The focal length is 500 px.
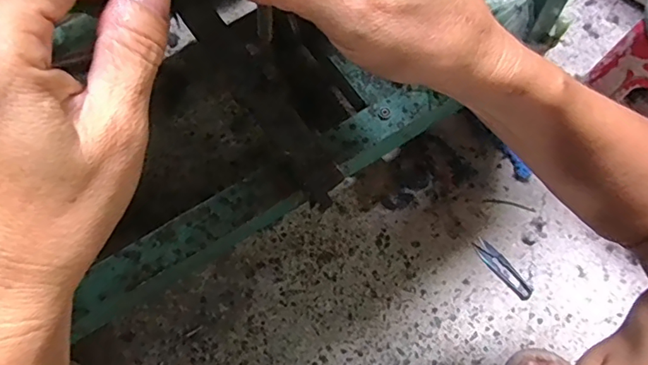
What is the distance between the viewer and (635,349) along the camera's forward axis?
31.6 centimetres

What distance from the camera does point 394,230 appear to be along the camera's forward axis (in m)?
0.720

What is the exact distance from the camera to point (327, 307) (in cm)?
68.5

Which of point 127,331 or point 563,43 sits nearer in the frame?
point 127,331

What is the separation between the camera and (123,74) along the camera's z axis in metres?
0.157

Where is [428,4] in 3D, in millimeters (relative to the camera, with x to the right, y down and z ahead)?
(36, -62, 173)

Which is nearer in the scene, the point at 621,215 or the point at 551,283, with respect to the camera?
the point at 621,215

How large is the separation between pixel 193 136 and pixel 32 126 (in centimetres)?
66.7

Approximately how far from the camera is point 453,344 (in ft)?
2.160

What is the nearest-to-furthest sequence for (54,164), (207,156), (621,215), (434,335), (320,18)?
(54,164)
(320,18)
(621,215)
(434,335)
(207,156)

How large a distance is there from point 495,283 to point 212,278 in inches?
15.60

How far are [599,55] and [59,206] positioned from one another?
88.4 centimetres

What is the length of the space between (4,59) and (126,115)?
0.036 metres

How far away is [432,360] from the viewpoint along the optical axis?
0.651 metres

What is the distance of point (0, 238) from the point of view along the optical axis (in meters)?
0.143

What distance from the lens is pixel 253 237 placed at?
0.729m

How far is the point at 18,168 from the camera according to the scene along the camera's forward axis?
0.451 feet

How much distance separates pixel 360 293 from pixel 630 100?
1.358ft

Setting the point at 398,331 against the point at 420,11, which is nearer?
the point at 420,11

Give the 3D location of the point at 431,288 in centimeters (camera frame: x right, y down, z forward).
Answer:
(14.8, 14.7, 68.7)

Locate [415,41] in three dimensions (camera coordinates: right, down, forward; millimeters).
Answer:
(33, -50, 178)

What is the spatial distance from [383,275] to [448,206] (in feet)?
0.467

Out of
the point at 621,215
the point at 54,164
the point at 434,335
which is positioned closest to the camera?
the point at 54,164
